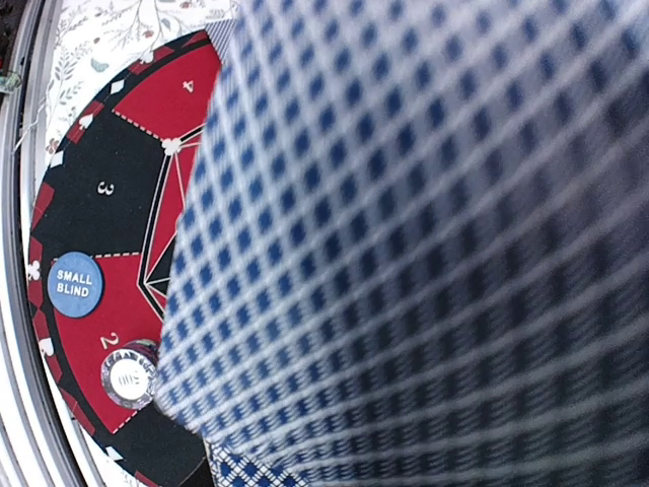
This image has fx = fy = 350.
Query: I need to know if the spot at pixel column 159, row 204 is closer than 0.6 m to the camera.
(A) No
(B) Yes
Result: (B) Yes
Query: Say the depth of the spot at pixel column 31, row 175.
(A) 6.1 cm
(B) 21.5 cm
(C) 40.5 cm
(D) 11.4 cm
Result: (B) 21.5 cm
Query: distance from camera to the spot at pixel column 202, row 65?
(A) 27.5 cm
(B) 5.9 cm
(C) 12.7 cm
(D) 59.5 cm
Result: (A) 27.5 cm
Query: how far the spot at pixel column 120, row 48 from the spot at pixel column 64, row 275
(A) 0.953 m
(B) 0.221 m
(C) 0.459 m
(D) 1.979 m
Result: (B) 0.221 m
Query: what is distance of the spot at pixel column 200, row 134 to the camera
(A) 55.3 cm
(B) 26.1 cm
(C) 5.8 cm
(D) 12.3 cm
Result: (B) 26.1 cm
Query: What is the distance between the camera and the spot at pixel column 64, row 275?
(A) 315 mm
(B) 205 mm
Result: (B) 205 mm
